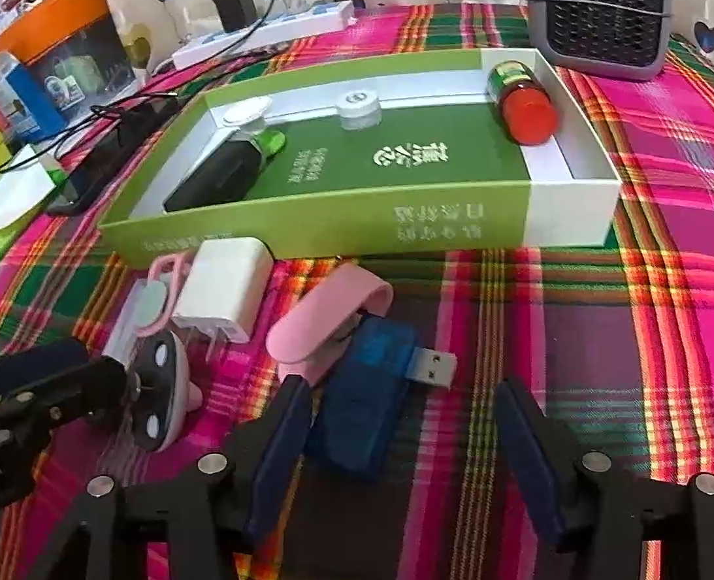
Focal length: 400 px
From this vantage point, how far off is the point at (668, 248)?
Looks like 13.8 centimetres.
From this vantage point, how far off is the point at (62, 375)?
Looks like 11.7 centimetres.
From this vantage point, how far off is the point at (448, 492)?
Looks like 10.8 centimetres.
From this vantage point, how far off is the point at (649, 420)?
Looks like 10.2 centimetres.
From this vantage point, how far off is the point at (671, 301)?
Looks like 12.4 centimetres.
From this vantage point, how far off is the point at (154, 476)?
Looks like 12.8 centimetres.
